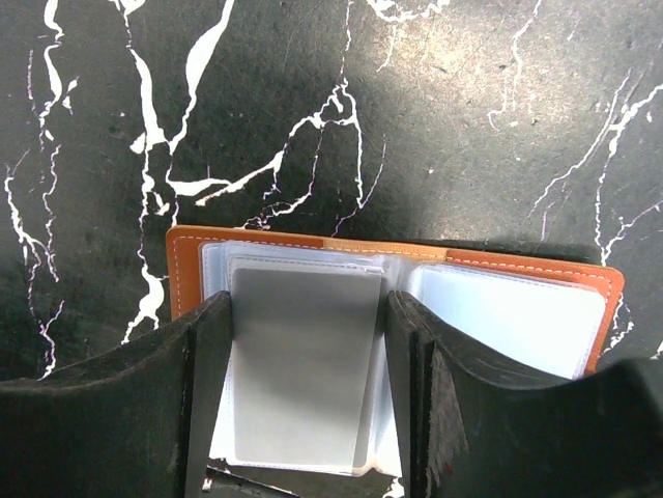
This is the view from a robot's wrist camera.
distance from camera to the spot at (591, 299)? 14.2cm
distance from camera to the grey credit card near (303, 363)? 15.0cm
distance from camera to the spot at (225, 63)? 12.8cm
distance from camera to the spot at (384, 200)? 14.1cm
